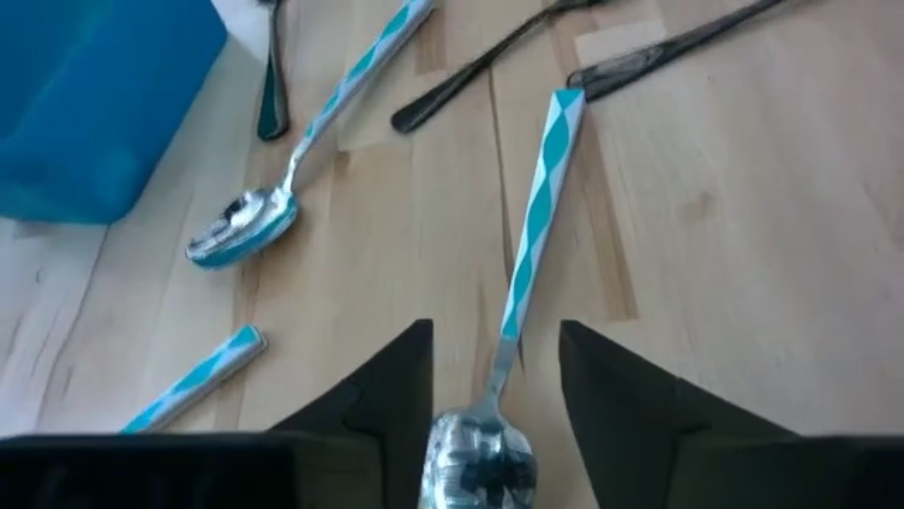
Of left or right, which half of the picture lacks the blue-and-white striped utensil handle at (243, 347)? Right
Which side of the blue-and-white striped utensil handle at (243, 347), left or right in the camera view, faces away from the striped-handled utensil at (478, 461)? Left
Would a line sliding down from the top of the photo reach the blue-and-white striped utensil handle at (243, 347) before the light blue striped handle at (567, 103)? No
